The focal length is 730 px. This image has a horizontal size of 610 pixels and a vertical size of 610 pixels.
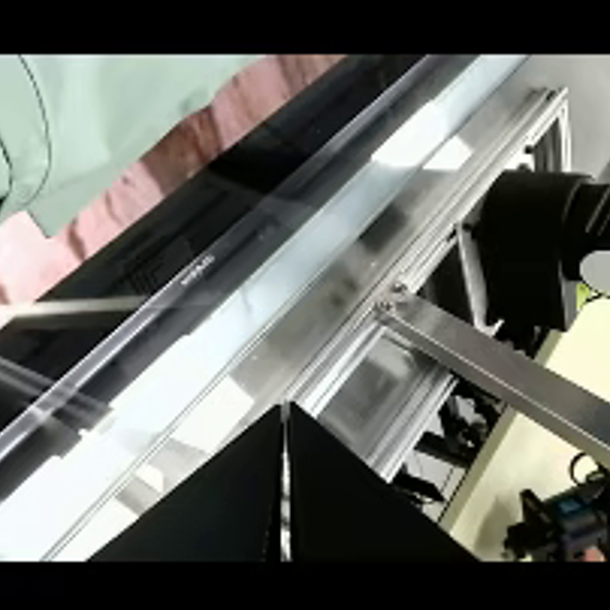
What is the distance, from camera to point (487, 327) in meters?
0.68

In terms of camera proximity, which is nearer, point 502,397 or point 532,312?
point 502,397

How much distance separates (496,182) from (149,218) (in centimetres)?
35.0

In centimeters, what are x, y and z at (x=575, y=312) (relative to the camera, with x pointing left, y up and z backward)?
(-23.9, -0.7, -65.0)

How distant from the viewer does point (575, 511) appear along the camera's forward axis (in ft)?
2.36

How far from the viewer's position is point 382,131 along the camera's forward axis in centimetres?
53.8

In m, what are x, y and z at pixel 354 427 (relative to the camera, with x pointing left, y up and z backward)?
(-0.039, -0.096, -0.569)

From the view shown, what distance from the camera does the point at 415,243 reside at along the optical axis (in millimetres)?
584

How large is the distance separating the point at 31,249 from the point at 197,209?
0.369ft

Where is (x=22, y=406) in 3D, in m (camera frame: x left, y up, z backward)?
(0.140, -0.050, -0.354)

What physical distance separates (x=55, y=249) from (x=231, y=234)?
0.410 feet

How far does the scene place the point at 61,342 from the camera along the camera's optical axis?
36.7cm

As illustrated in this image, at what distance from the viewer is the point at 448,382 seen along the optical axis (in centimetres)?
65.0

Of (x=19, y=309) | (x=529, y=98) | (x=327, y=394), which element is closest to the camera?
(x=19, y=309)

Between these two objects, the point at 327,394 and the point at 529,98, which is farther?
the point at 529,98

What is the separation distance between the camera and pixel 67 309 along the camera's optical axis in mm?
366

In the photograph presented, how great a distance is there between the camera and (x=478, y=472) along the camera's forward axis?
701mm

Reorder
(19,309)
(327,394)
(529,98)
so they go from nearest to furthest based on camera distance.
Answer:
(19,309) → (327,394) → (529,98)

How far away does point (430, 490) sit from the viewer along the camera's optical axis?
69.2 centimetres

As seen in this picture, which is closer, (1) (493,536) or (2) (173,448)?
(2) (173,448)

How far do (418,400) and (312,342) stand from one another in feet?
0.55

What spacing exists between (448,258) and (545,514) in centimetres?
30.2

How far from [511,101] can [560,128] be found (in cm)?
9.0
